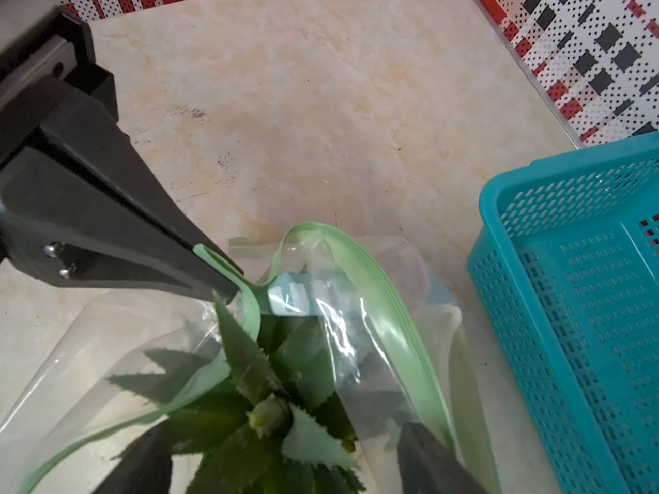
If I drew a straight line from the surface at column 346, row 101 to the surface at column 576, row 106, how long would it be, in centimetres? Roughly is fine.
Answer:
31 cm
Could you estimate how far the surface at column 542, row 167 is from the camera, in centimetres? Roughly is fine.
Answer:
33 cm
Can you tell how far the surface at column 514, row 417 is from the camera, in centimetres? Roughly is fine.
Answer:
35 cm
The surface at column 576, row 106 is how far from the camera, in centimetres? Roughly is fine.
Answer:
52 cm
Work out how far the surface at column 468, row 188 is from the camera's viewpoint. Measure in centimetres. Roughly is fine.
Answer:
44 cm
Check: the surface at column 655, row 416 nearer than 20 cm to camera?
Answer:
No
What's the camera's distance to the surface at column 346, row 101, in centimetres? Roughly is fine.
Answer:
46 cm
